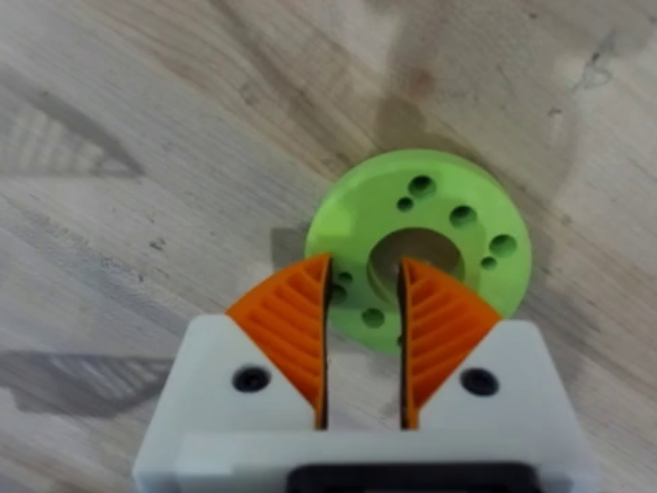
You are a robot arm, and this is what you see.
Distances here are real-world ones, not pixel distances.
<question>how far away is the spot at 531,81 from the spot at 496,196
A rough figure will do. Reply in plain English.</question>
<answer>It comes to 44 millimetres.</answer>
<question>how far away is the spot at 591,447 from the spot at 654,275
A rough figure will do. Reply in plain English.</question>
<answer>It comes to 101 millimetres.</answer>
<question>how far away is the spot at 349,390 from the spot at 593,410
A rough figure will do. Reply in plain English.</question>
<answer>It comes to 120 millimetres.</answer>
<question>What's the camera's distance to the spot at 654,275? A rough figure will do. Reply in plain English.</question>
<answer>Looks like 205 millimetres.</answer>
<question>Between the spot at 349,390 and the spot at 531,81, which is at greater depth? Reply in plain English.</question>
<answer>My answer is the spot at 349,390.</answer>
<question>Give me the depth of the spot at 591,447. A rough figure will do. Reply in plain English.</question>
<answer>Approximately 251 millimetres.</answer>
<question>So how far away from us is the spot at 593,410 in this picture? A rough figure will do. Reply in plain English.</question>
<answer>Approximately 240 millimetres.</answer>
